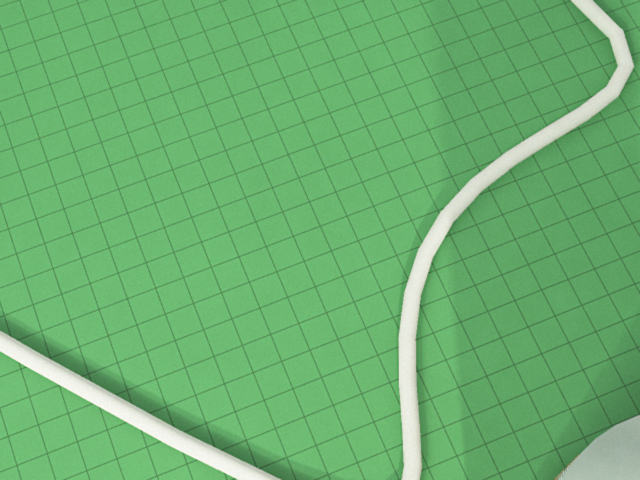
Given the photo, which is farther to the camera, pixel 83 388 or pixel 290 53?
pixel 290 53

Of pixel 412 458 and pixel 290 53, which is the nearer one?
pixel 412 458

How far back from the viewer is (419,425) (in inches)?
12.97

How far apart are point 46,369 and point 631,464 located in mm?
195

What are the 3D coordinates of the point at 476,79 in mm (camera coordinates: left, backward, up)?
(-54, -380, 56)

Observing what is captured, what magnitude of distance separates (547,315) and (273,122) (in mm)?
112

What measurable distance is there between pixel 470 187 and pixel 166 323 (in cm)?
10.7

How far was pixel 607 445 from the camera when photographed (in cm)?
21.2

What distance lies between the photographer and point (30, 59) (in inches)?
15.14

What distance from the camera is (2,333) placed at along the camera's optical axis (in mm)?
341

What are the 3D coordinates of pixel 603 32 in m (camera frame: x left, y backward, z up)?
(-0.099, -0.385, 0.073)

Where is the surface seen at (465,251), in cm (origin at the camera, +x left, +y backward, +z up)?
(-4.7, -35.5, -0.4)

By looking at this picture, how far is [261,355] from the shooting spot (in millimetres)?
342

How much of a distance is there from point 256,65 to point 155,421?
130 millimetres

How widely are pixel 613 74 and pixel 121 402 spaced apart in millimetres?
197

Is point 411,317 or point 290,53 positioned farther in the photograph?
point 290,53

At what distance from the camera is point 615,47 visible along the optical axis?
38.0 cm

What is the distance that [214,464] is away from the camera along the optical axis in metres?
0.324

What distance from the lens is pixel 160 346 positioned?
343 millimetres

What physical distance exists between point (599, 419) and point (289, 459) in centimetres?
9.5

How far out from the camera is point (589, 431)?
332 mm
